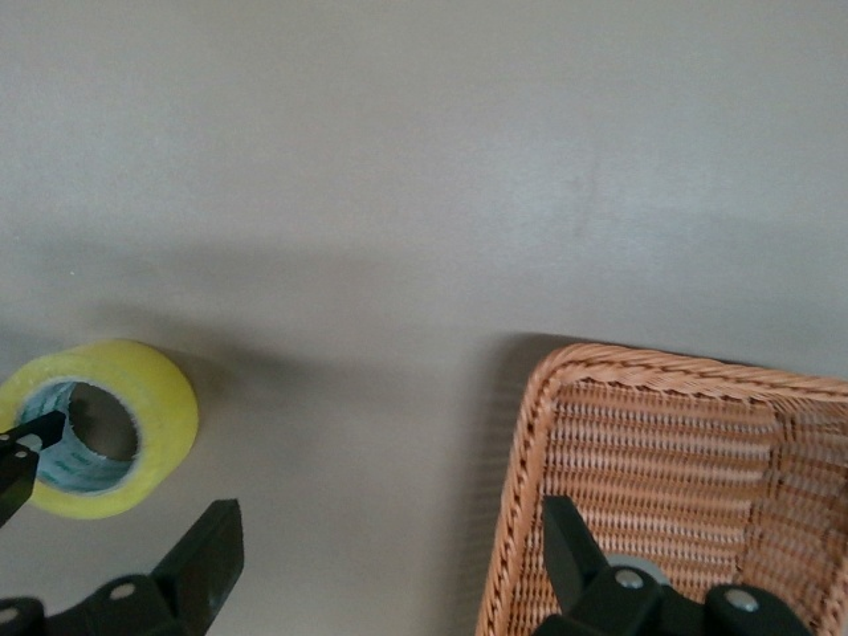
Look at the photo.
Q1. Along the gripper's pointing direction, would the tape at (100, 424) lie beyond a 12 inches advance?
[A] Yes [B] No
A1. B

Q2. What lateral offset do the fingertips have to make up to be aligned with the tape at (100, 424)?
[A] 8.1 inches to the right [B] 8.1 inches to the left
A2. B

